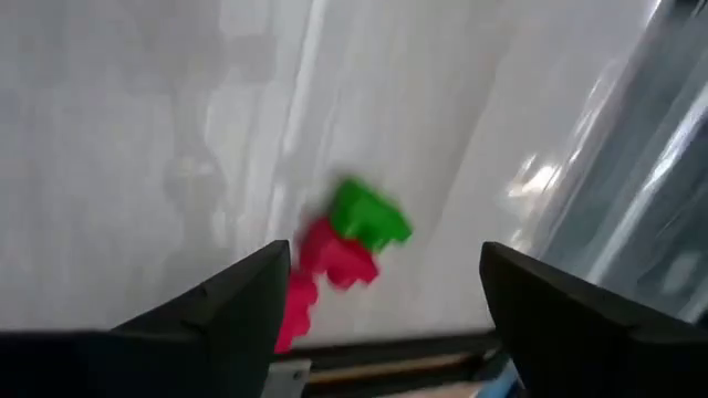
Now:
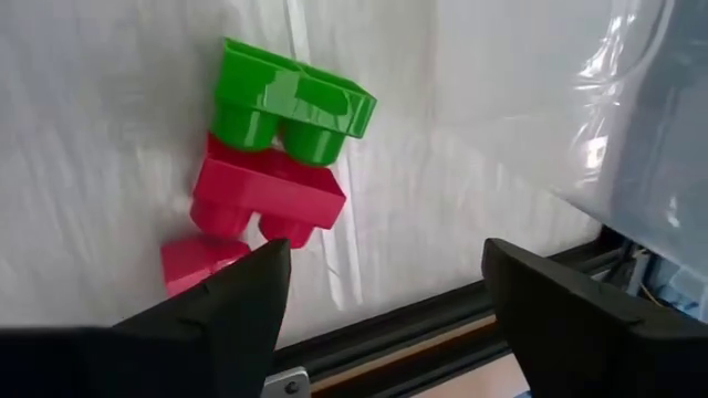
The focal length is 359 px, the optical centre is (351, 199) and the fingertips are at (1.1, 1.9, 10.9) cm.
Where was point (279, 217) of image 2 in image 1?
[339, 269]
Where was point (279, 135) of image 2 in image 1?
[362, 231]
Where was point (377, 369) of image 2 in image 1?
[366, 374]
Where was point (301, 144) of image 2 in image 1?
[370, 238]
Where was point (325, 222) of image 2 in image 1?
[367, 279]
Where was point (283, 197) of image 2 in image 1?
[345, 257]
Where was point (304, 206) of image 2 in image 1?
[354, 266]
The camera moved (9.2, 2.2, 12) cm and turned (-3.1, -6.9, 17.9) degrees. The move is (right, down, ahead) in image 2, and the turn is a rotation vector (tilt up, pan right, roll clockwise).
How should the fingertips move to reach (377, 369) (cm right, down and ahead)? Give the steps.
Same point in image 1: (366, 374)
Lens distortion: small
Corrected for the turn = (366, 374) rotated by (3.1, 6.9, -17.9) degrees = (458, 335)
Disparity in x = 458 - 377 = 81 px
Pixels from centre = 458 - 351 = 107 px
Depth = (focal length * move right - pixels from centre * move ahead) / disparity = (359 * 9.2 - 107 * 12) / 81 = (3302.8 - 1284) / 81 = 2018.8 / 81 = 24.9 cm
Right of the camera = (x - centre x) * depth / focal length = (377 - 351) * 24.9 / 359 = 1.8 cm
Down from the camera = (y - centre y) * depth / focal length = (369 - 199) * 24.9 / 359 = 11.8 cm
Offset = (right, down, depth) - fingertips = (1.8, 11.8, 24.9) - (1.1, 1.9, 10.9) = (0.7, 9.9, 14.0) cm
If I closed now, would that point be between the fingertips? no
